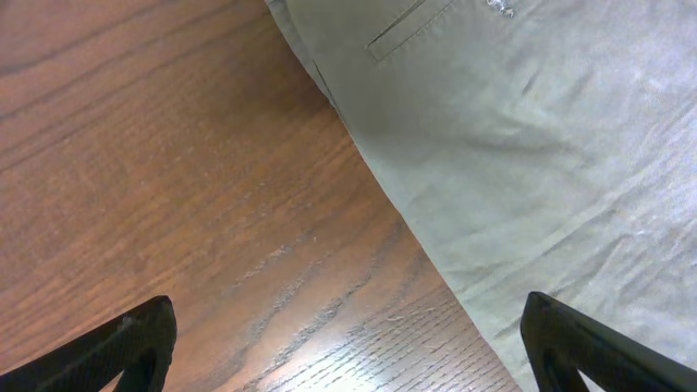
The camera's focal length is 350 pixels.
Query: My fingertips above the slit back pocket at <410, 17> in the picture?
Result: No.
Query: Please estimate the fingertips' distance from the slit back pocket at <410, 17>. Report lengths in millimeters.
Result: 164 mm.
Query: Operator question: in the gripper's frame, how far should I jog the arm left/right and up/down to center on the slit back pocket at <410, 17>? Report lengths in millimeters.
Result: Right 34 mm / up 79 mm.
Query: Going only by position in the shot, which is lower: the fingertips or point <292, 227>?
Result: The fingertips.
